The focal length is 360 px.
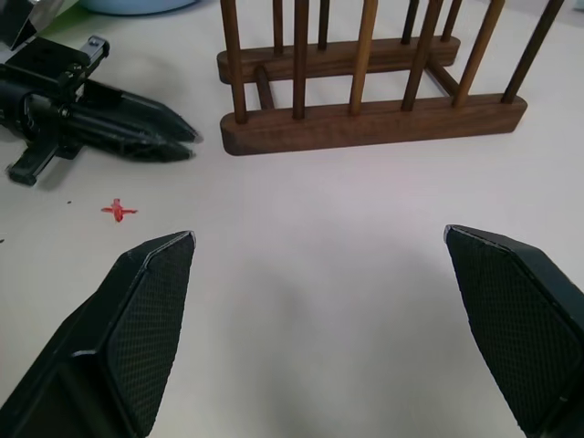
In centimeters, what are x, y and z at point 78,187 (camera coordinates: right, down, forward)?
(-13.0, -2.0, 22.1)

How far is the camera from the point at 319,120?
23.3cm

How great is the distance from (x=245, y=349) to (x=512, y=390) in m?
0.11

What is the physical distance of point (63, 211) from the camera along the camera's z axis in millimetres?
209

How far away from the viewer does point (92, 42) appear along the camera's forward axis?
0.23m

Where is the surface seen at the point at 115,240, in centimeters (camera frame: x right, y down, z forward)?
(-9.4, 1.1, 19.5)

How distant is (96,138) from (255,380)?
0.571ft

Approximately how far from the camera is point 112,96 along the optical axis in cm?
23.9

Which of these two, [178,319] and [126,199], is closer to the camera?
[178,319]

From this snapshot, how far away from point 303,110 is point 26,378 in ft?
0.68

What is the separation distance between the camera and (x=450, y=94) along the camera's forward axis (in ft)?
0.90

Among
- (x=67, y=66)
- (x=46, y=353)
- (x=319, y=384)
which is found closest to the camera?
(x=46, y=353)

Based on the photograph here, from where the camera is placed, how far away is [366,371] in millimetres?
146

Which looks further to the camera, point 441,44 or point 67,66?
point 441,44

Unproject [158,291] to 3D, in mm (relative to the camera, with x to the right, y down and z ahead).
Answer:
(-27, 15, 76)

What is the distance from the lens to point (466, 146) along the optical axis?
24.2cm

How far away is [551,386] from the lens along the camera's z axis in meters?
0.06

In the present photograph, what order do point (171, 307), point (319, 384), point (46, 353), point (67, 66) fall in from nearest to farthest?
1. point (46, 353)
2. point (171, 307)
3. point (319, 384)
4. point (67, 66)

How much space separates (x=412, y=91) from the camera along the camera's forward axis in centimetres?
22.9

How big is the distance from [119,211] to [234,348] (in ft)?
0.36

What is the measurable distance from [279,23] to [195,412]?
0.27 metres

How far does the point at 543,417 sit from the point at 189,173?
0.21 m
